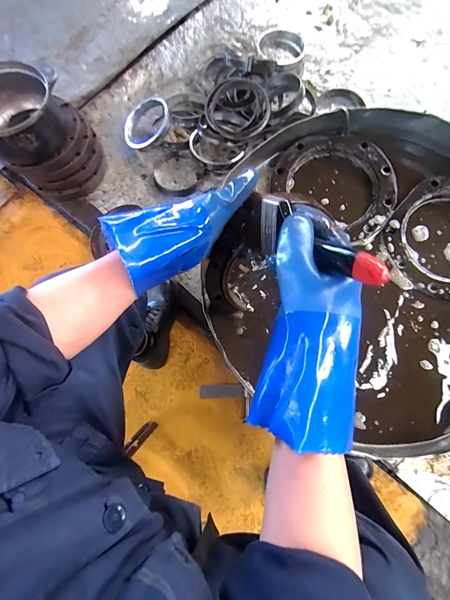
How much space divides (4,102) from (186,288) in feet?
2.35

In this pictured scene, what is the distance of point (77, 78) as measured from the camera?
1095 millimetres

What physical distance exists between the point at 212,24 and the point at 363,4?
568 millimetres

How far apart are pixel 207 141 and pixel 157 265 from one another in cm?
76.2

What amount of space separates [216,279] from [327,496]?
11.79 inches

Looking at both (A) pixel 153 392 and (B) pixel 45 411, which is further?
(A) pixel 153 392

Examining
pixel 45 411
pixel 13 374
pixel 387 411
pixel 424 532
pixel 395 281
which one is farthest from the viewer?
pixel 424 532

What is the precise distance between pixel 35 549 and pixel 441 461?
911mm

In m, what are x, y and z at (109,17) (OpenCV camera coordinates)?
(-0.456, -1.119, 1.150)

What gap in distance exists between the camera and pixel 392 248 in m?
0.51

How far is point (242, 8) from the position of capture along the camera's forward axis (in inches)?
41.87

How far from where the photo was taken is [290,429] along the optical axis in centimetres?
24.0

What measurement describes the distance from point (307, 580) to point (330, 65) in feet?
4.37

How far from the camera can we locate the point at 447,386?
0.46 metres

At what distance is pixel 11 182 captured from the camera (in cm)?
100.9

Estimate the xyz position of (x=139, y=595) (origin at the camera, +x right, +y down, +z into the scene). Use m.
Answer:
(-0.058, 0.201, 0.198)

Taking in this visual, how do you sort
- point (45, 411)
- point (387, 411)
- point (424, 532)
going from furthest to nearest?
point (424, 532), point (387, 411), point (45, 411)

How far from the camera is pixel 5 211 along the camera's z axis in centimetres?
98.3

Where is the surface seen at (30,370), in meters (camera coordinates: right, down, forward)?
(-0.199, 0.072, 0.298)

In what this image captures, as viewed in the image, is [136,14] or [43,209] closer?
[43,209]

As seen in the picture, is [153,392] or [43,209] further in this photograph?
[43,209]

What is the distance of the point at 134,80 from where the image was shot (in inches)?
40.00

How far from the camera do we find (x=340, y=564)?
0.696ft
